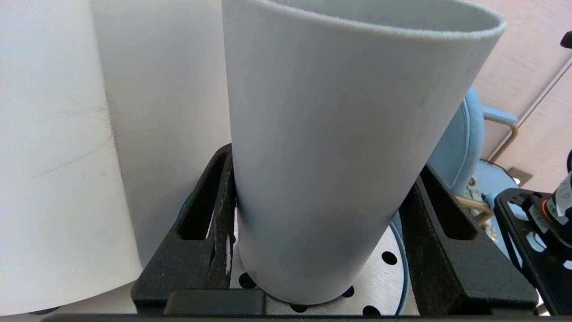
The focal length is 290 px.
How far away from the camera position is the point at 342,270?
114 mm

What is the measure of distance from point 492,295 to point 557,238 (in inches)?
16.00

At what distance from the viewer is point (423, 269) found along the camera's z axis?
90 millimetres

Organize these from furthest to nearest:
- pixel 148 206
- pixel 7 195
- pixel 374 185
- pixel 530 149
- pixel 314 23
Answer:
pixel 530 149, pixel 148 206, pixel 7 195, pixel 374 185, pixel 314 23

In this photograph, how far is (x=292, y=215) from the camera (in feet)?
0.304

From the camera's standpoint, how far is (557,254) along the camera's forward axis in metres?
0.353

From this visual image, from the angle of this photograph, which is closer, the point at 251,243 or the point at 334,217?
the point at 334,217

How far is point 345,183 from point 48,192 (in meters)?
0.112

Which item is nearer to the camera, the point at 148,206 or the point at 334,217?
the point at 334,217

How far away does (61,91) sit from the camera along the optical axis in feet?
0.292

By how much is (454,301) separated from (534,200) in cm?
46.1

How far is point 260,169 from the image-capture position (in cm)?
8.6

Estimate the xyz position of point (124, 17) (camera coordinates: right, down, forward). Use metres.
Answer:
(-0.050, -0.045, 0.089)

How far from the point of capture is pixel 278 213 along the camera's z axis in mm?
95

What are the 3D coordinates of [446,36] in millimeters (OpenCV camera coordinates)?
(29, -23, 52)

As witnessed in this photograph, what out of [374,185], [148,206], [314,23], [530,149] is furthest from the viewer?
[530,149]

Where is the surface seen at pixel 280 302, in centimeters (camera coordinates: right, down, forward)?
(-0.3, 6.3, 13.3)

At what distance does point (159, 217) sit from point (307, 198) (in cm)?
9.9

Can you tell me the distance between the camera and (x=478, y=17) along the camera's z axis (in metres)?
0.081

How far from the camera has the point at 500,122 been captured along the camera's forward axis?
1130 millimetres

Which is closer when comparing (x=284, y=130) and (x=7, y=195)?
(x=284, y=130)

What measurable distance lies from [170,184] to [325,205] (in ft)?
0.304

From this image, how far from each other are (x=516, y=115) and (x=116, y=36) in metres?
1.535
